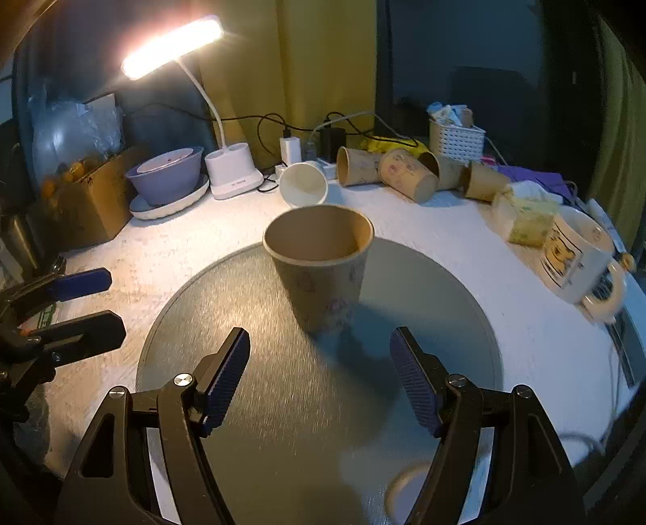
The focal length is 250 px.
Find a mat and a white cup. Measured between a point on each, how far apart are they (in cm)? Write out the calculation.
Mat: pixel (283, 404), depth ~ 15.0 cm
White cup: pixel (304, 190), depth ~ 35.9 cm
Offset across the image ~ 20.6 cm
Depth offset = 35.9 - 15.0 = 20.9 cm
Total distance = sqrt(offset across the image**2 + depth offset**2) = sqrt(20.6**2 + 20.9**2) = 29.3 cm
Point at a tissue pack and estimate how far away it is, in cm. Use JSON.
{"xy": [525, 222], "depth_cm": 24.3}
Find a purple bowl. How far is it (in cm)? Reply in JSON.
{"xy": [166, 178], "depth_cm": 34.7}
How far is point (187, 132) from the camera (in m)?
0.415
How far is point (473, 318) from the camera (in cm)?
19.1
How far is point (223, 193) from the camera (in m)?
0.416
